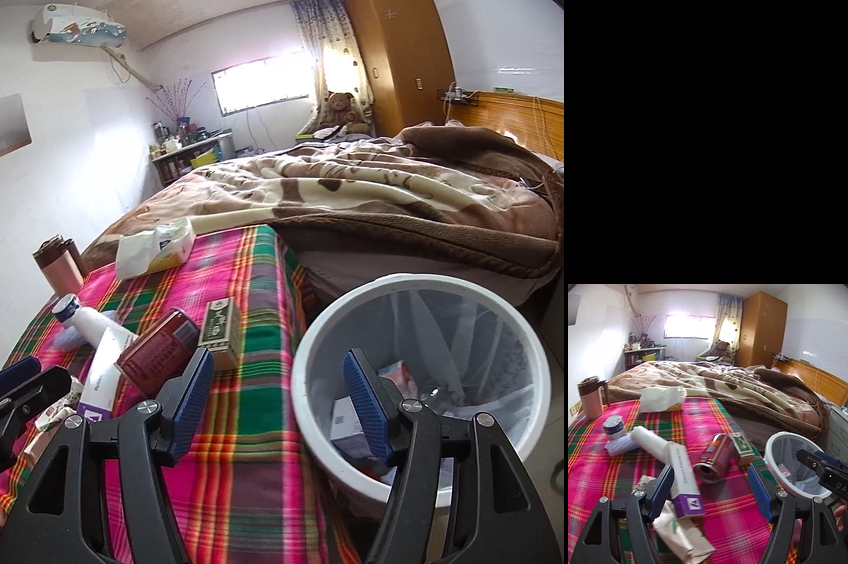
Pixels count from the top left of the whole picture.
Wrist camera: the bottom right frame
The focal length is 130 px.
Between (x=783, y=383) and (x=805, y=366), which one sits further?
(x=805, y=366)

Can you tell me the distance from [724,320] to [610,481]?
2.897 meters

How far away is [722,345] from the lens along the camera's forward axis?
90.17 inches

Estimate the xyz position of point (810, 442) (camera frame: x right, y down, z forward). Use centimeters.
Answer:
(34.0, 5.4, 34.2)

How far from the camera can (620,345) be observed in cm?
160.0

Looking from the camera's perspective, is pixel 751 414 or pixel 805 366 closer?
pixel 751 414

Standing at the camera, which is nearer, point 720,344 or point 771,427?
point 771,427

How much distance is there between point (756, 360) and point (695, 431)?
205.1cm

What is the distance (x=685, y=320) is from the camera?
6.710 ft

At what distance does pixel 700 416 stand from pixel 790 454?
13.17 inches

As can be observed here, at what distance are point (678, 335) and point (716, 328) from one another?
76.8 cm

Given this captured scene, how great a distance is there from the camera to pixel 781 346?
1.760 metres

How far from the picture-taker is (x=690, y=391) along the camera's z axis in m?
0.660

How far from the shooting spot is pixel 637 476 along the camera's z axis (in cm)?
20.3

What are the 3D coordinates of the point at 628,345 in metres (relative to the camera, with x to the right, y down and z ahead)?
(-1.474, -1.487, 1.801)

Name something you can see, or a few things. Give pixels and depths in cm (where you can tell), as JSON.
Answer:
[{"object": "small blue-and-white tub", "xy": [614, 426], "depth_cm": 22.5}, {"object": "tissue pack", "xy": [663, 399], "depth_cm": 37.4}, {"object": "purple-and-white box", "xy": [686, 482], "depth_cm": 17.8}, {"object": "pink mug", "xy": [592, 399]}, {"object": "green carton", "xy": [741, 444], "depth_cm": 26.2}, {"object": "pink plaid cloth", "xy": [722, 516], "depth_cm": 16.1}]

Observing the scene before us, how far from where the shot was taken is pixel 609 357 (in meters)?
1.385

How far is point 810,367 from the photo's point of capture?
1.165 m
